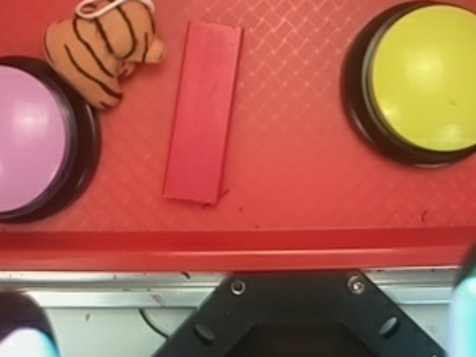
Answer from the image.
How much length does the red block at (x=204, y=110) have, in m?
0.095 meters

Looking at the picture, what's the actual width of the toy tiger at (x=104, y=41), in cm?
5.9 centimeters

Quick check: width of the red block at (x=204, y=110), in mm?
28 millimeters

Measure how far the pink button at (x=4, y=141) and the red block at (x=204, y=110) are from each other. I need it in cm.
10.1 centimeters

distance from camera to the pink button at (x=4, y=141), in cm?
25.9 centimeters

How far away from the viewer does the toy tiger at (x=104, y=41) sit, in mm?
274 millimeters

